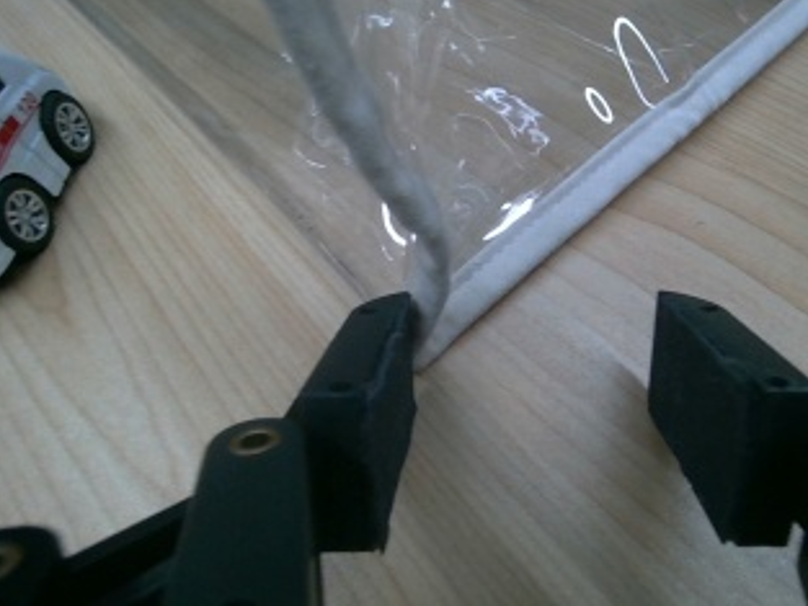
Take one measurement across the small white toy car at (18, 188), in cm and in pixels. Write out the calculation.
Physical size ≈ 4.8 cm
Endpoints: (18, 58), (18, 261)
Apparent size = 261 − 58 = 203 px
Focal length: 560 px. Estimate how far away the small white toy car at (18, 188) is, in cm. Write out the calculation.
Depth = focal length × physical size ÷ apparent size = 560 × 4.8 ÷ 203 = 13.2 cm
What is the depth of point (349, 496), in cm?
6.8
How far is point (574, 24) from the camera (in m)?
0.17
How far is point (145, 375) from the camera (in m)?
0.11
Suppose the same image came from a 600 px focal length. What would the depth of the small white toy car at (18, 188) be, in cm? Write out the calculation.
Depth = focal length × physical size ÷ apparent size = 600 × 4.8 ÷ 203 = 14.2 cm
